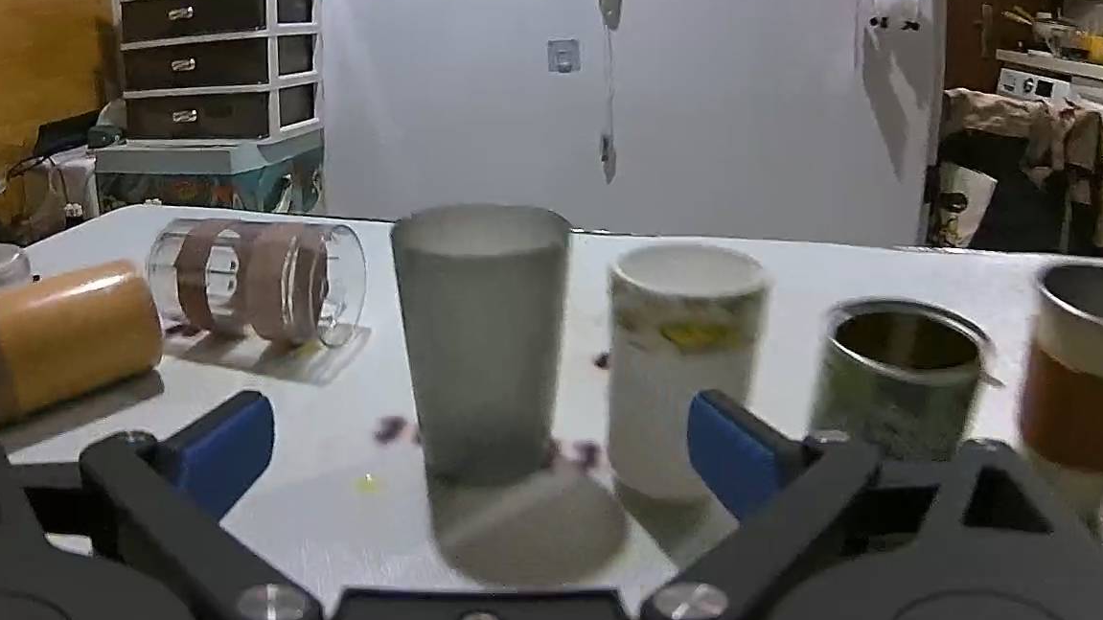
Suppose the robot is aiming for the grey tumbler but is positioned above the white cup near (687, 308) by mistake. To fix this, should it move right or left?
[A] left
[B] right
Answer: A
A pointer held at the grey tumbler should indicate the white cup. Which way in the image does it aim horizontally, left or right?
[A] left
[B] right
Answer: B
